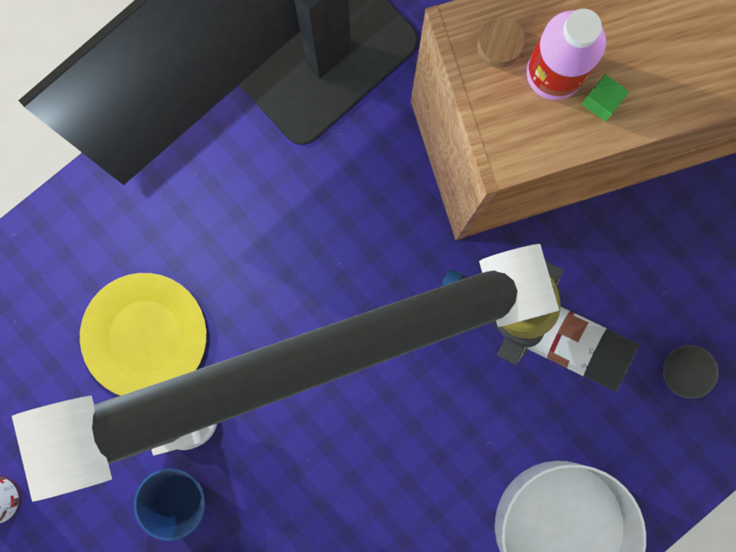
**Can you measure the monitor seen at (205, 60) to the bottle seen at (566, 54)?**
39 cm.

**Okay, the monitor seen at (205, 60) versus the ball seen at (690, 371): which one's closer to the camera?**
The monitor.

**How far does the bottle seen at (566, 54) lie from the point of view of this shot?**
95 cm.

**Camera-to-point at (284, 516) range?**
138 cm.

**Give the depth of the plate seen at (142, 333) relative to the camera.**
140 cm.

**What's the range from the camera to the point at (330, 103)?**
142 cm.

